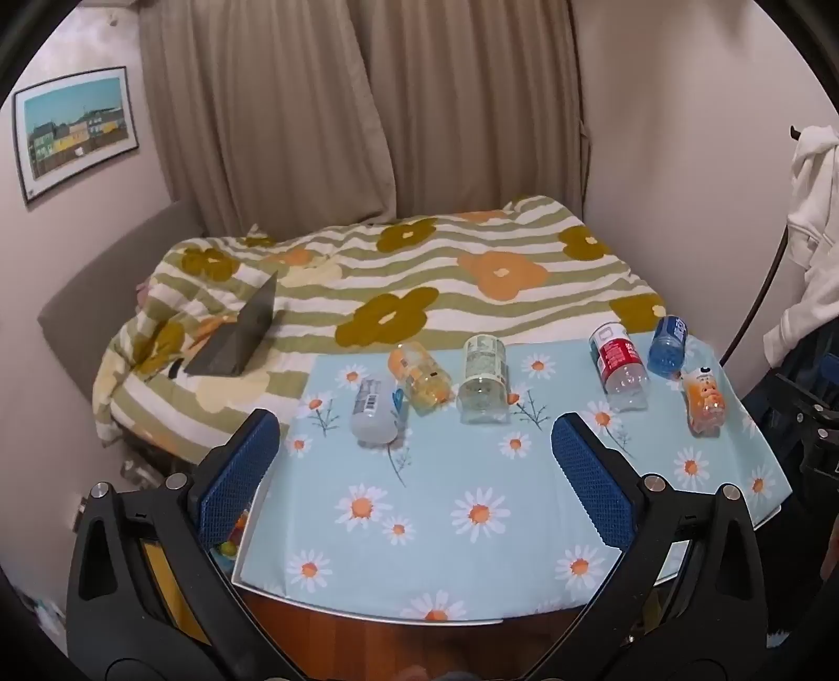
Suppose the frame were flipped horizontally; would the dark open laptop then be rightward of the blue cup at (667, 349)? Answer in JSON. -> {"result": "yes"}
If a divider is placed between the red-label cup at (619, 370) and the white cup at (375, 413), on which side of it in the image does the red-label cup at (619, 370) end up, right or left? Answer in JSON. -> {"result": "right"}
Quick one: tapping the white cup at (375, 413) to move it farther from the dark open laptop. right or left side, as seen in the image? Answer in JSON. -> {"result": "left"}
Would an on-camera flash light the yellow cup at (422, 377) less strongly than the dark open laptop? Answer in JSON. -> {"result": "no"}
